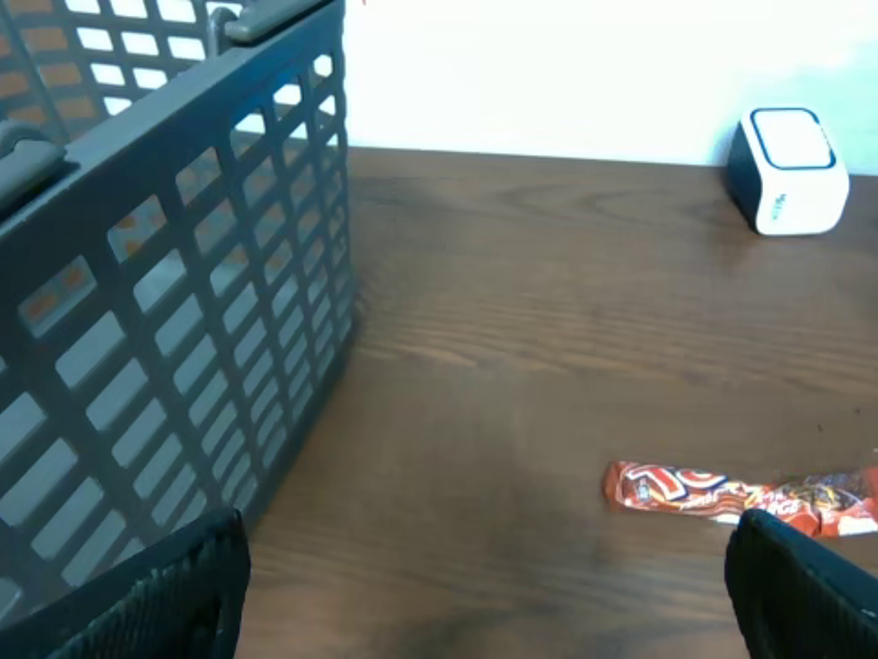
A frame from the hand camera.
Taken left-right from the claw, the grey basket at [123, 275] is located 0.120 m to the left.
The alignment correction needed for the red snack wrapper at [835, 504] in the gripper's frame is 0.226 m to the right and 0.197 m down.
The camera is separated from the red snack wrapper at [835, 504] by 0.381 m.
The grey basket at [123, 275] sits 0.197 m from the camera.
